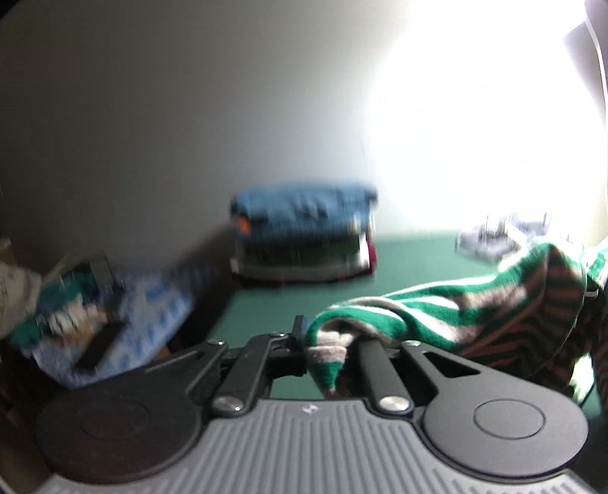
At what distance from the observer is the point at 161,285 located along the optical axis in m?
0.62

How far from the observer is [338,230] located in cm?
46.8

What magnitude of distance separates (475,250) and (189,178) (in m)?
0.71

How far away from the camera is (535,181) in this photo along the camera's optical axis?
1.981 ft

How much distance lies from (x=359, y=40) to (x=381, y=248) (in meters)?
0.50

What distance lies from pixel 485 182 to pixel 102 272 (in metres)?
1.03

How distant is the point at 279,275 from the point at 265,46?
0.53 metres

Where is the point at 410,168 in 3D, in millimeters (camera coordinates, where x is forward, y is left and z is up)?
(631, -238, 207)

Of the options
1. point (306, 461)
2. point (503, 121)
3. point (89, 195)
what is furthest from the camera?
point (89, 195)

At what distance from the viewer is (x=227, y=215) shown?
0.69 m

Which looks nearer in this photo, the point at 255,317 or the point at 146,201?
the point at 255,317

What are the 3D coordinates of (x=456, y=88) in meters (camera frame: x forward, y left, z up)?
(0.535, -0.352, 0.402)

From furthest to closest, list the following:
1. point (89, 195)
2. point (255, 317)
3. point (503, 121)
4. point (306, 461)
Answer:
point (89, 195) > point (503, 121) > point (255, 317) > point (306, 461)

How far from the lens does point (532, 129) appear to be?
0.55m

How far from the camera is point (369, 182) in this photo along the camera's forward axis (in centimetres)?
65.3

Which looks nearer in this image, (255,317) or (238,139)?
(255,317)

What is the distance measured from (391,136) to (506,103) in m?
0.35

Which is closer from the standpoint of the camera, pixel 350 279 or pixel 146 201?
pixel 350 279

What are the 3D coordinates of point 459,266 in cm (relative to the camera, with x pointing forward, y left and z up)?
(52.4, -30.3, -2.6)

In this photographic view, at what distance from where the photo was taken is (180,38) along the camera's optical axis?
497mm

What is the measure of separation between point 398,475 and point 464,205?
0.75m

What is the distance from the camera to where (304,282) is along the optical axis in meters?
0.53

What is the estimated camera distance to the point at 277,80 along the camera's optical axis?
1.832ft
